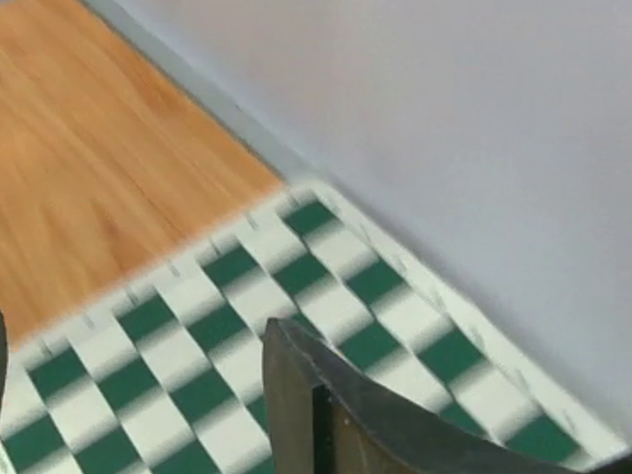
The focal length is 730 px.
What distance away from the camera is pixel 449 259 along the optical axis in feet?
1.751

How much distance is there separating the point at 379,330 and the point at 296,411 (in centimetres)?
41.0

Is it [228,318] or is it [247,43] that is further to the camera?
[247,43]

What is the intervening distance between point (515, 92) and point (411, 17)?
0.074 metres

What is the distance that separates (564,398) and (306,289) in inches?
6.91

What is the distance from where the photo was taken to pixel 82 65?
691 millimetres

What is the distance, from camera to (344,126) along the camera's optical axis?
0.551 meters

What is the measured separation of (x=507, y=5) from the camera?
14.88 inches

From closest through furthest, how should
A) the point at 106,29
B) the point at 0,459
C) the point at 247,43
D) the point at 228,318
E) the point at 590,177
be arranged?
the point at 590,177, the point at 0,459, the point at 228,318, the point at 247,43, the point at 106,29

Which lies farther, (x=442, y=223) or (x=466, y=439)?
(x=442, y=223)

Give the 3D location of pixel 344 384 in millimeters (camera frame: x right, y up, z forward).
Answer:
(3, -21, 105)

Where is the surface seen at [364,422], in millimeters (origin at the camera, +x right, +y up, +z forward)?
(5, -22, 89)

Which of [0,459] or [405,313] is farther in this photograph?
[405,313]

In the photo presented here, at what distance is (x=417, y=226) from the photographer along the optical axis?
54.6 cm

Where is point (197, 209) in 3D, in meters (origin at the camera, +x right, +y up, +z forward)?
(-0.095, 0.022, 0.579)

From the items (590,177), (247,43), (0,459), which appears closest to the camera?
(590,177)

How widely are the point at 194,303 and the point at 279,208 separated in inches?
4.19

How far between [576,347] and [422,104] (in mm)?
173

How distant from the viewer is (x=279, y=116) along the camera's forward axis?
2.026ft

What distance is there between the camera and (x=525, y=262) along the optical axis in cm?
47.4

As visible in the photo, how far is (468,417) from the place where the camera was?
0.481 metres

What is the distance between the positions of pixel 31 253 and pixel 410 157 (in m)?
0.297

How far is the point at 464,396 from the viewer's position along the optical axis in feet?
1.604
